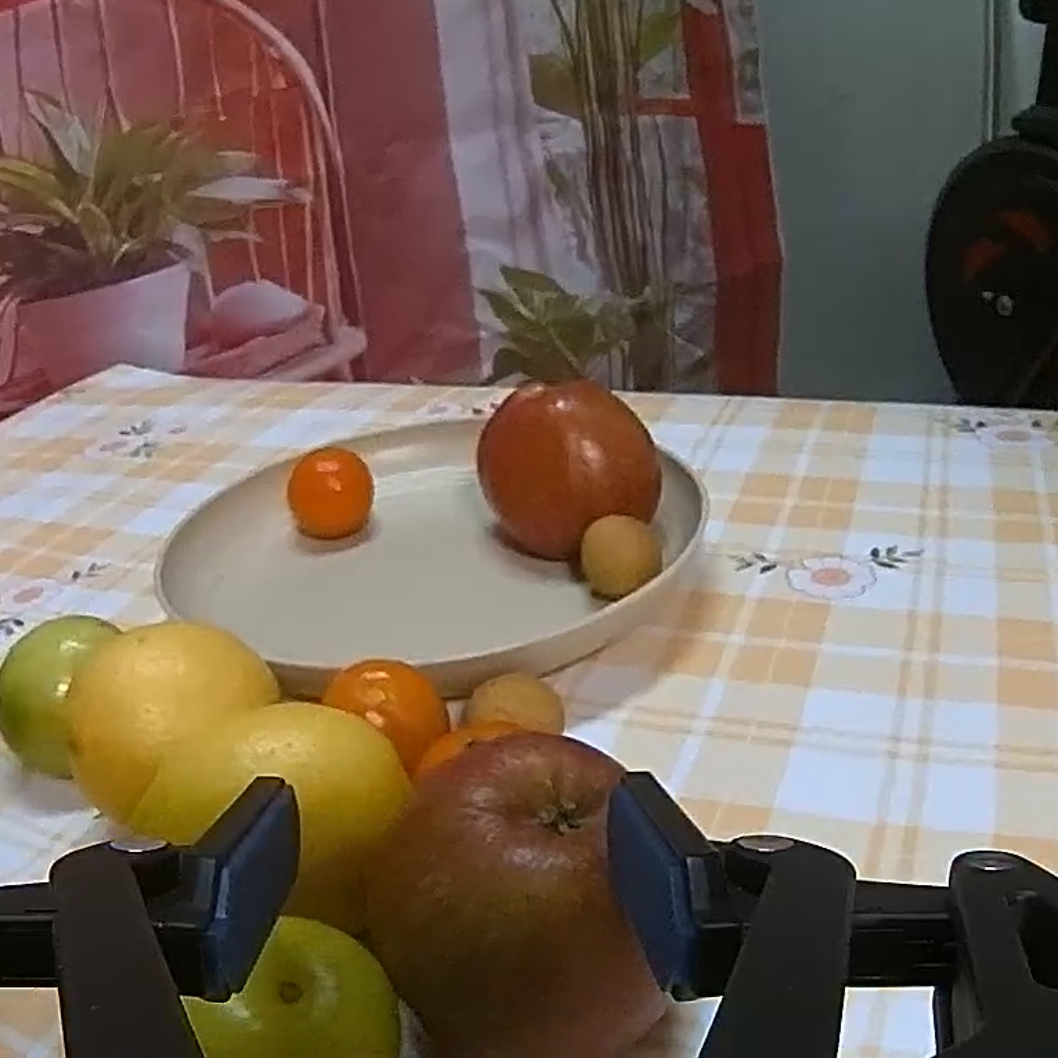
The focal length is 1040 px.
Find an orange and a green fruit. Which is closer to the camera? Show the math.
Orange: pixel (412, 701), depth ≈ 25.4 cm
Green fruit: pixel (43, 659), depth ≈ 28.4 cm
Comparison: 25.4 < 28.4
Closer to the camera: orange
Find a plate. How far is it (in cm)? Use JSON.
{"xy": [428, 589], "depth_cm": 36.5}
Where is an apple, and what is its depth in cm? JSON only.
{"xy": [504, 939], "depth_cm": 16.3}
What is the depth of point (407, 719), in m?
0.251
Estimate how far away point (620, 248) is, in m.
0.983
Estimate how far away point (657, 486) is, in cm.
35.8
